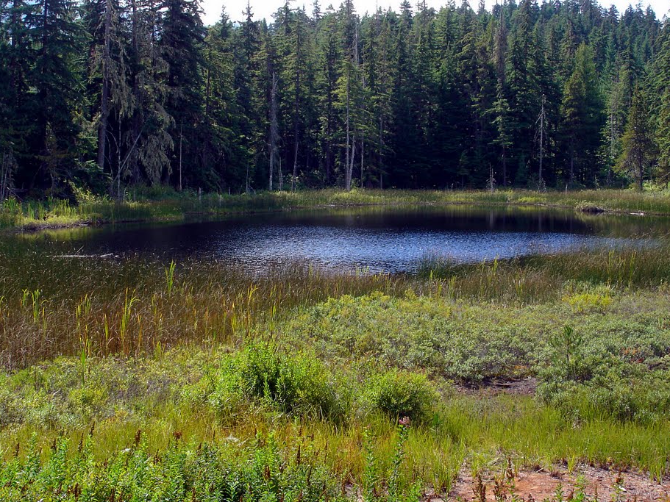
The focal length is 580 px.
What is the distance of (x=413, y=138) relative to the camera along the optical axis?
2319 inches

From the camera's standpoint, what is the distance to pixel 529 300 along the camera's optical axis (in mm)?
11626

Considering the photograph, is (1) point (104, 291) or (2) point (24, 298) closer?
(2) point (24, 298)

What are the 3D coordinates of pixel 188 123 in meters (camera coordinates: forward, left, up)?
(41.28, 10.48, 9.11)

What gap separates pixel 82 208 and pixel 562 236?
2222cm

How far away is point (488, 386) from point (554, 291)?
623 centimetres

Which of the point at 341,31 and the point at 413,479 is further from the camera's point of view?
the point at 341,31

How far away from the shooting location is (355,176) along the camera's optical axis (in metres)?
55.8

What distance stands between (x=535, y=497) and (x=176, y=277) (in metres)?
11.0

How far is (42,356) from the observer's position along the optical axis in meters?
7.72

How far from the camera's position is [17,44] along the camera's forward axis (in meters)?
30.0

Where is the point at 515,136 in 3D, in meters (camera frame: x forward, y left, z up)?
(59.33, -18.68, 11.85)

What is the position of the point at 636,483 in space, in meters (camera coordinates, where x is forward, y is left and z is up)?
(4.01, -2.11, -1.63)

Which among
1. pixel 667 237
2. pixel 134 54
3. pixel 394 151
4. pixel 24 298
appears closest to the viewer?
pixel 24 298

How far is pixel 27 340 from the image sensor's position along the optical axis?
7.94 m

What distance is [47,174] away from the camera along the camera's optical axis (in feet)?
103

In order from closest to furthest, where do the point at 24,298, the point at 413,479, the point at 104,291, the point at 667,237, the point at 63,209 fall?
the point at 413,479 < the point at 24,298 < the point at 104,291 < the point at 667,237 < the point at 63,209

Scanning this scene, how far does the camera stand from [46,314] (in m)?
9.15

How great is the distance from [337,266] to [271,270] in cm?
233

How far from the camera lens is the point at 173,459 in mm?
3463

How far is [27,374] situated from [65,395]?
997 millimetres

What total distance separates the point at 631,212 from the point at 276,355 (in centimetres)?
3646

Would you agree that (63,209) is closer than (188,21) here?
Yes
